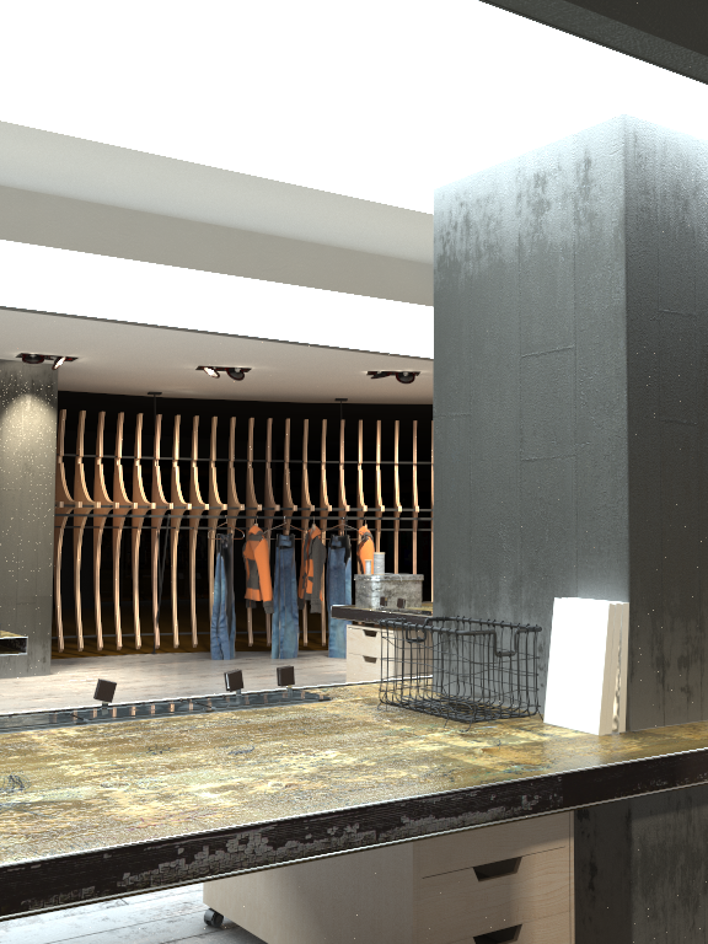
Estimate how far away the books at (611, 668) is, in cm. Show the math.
Endpoints: (627, 604), (602, 734)
Physical size: about 38.8 cm
Apparent size = sqrt((627 - 602)^2 + (734 - 604)^2) = 132 px
Focal length: about 1090 px
Depth = focal length * physical size / apparent size = 1090 * 38.8 / 132 = 320.4 cm
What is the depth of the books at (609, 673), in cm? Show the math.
Endpoints: (623, 606), (597, 733)
Physical size: about 37.5 cm
Apparent size = sqrt((623 - 597)^2 + (733 - 606)^2) = 130 px
Depth = focal length * physical size / apparent size = 1090 * 37.5 / 130 = 314.4 cm
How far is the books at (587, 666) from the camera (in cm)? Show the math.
Endpoints: (591, 598), (578, 731)
Physical size: about 38.4 cm
Apparent size = sqrt((591 - 578)^2 + (731 - 598)^2) = 134 px
Depth = focal length * physical size / apparent size = 1090 * 38.4 / 134 = 312.4 cm
